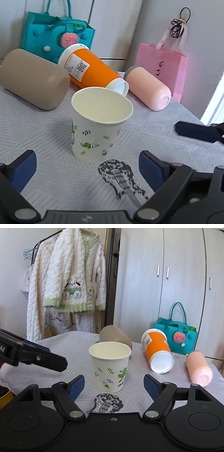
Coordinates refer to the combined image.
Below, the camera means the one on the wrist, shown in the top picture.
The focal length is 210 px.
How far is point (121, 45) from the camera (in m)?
1.258
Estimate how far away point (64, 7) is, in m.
0.927
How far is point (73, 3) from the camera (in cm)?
95.2
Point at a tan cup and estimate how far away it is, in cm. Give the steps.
Location: (33, 79)
Edges: (23, 99), (43, 58)
Apparent size = sqrt((43 - 23)^2 + (99 - 58)^2) = 46 px
Actual size ≈ 7.3 cm
Distance = focal length * actual size / apparent size = 210 * 7.3 / 46 = 33.3 cm
